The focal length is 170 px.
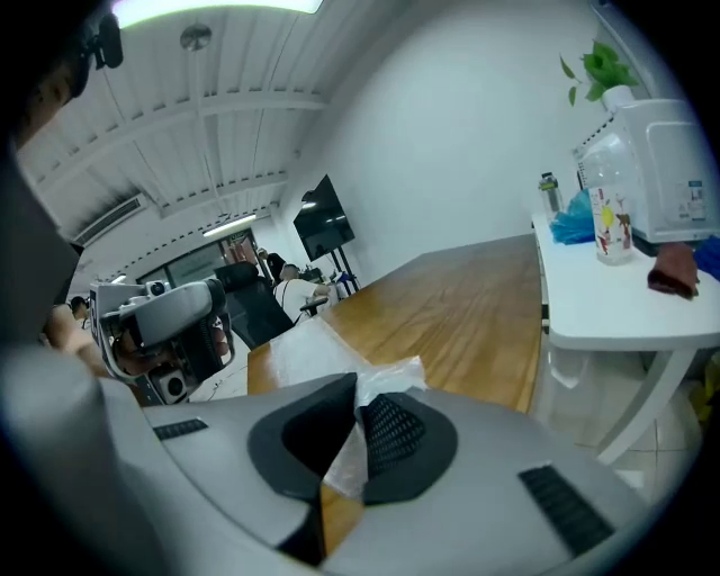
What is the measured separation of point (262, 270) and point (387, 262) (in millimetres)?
3416

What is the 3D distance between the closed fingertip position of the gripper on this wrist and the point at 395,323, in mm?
233

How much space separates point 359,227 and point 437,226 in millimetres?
959

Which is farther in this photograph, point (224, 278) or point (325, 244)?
point (325, 244)

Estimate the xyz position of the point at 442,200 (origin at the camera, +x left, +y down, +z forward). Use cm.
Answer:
(-62.7, -64.0, 112.2)

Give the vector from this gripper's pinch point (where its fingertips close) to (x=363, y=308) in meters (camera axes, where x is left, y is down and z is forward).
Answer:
(-0.020, 0.012, 0.368)

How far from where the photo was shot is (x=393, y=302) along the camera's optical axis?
43.8 centimetres

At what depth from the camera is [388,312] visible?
0.390m

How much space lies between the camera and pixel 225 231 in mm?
3420

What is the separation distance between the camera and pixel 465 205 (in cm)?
101.4

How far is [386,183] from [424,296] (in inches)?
55.75

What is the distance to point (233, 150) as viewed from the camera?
158.6 centimetres

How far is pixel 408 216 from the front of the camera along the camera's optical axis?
140.9 centimetres

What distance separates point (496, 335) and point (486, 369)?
60 mm

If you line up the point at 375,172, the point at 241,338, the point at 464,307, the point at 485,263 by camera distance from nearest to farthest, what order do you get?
1. the point at 464,307
2. the point at 485,263
3. the point at 241,338
4. the point at 375,172

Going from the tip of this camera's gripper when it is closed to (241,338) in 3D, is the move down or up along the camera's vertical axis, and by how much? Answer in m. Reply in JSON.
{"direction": "down", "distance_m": 0.261}

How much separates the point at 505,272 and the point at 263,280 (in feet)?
4.431

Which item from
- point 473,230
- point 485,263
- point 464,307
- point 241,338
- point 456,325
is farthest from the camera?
point 473,230

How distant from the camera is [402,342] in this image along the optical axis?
25.7 centimetres

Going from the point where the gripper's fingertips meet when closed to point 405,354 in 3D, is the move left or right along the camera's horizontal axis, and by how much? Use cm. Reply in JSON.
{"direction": "right", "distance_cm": 7.3}

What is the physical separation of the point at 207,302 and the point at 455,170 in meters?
1.403

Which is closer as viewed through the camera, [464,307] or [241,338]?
[464,307]

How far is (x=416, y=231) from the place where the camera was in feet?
4.643

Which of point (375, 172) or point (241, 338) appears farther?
point (375, 172)

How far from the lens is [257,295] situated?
1.076 m

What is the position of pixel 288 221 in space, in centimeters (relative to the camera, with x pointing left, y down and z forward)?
(159.9, -147.3, 354.8)

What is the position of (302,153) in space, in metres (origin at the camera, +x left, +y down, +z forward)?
(0.877, -2.038, 2.148)
